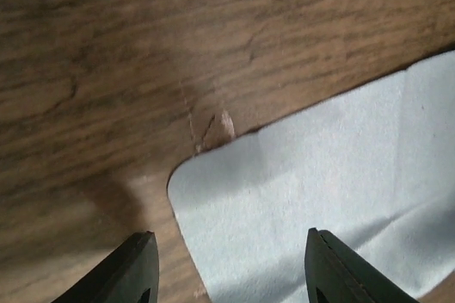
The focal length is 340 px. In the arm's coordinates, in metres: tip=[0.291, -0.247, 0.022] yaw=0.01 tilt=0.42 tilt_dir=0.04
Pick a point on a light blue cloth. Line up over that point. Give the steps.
Light blue cloth: at (339, 193)
Going straight down, the gripper lands at: (212, 217)
Gap right in the picture ≈ 0.053 m
Gap up in the picture ≈ -0.007 m, ignoring height (the point only appears above the landing spot because of the viewpoint)
Picture right, in the arm's axes = (cos(yaw), sin(yaw)) = (cos(0.01), sin(0.01)) = (1.000, 0.010)
Picture up, in the arm's axes = (-sin(yaw), cos(yaw)) = (-0.010, 1.000)
Move = gap right × picture right + gap up × picture up = 0.053 × (1.000, 0.010) + (-0.007) × (-0.010, 1.000) = (0.053, -0.006) m
Target = tip + move = (0.291, -0.247) + (0.053, -0.006) = (0.344, -0.253) m
Distance to move = √(0.053² + (-0.006)²) = 0.053 m
Lined up before the move (within 0.02 m)? 0.053 ≥ 0.02, so no
